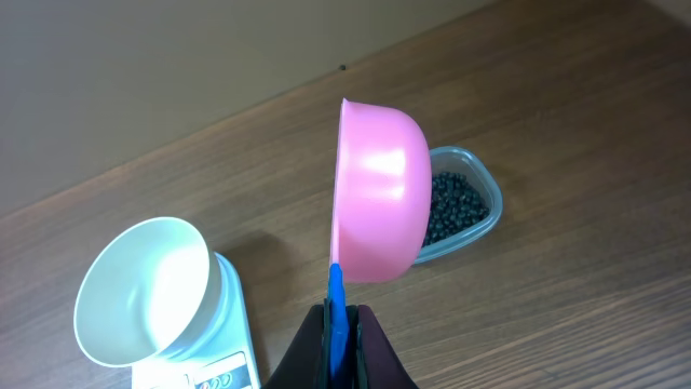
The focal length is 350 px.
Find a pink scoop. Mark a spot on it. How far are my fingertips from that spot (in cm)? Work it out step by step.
Where the fingertips would meet: at (341, 322), depth ~ 9.5 cm
Pink scoop: at (382, 193), depth ~ 10.8 cm
Ahead = object depth - fingertip depth = 10.8 - 9.5 = 1.3 cm
Right of the fingertips ~ 1.3 cm
Down from the fingertips ~ -3.5 cm
Straight-line distance = sqrt(ahead**2 + right**2 + down**2) = sqrt(1.3**2 + 1.3**2 + (-3.5)**2) = 4.0 cm
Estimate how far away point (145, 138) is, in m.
0.626
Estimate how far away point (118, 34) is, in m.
0.478
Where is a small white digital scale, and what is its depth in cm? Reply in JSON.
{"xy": [217, 366], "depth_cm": 40.4}
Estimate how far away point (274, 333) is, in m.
0.431
